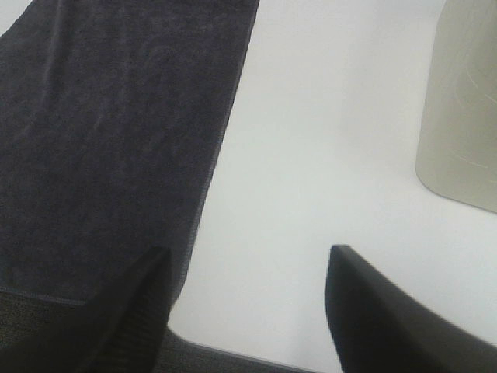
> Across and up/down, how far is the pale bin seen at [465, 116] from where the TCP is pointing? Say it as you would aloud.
right by seventeen centimetres, then up by zero centimetres
